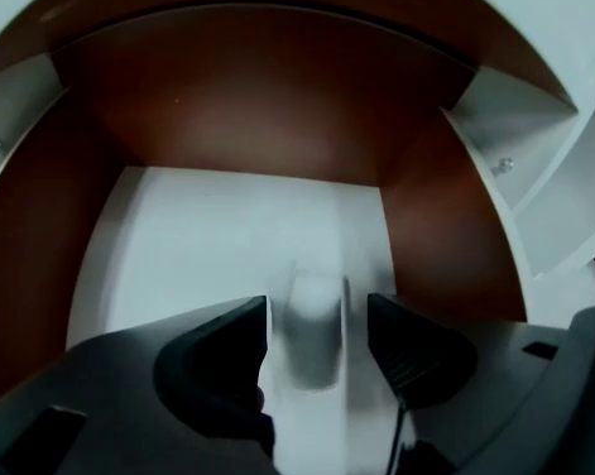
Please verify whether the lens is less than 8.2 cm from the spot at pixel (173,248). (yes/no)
no
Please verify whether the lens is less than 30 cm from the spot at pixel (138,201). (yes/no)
yes
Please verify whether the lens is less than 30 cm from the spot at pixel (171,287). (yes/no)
yes
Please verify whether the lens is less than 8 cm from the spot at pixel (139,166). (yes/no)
no
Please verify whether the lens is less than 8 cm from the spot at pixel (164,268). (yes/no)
no
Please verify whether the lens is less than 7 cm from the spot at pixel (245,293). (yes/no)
no
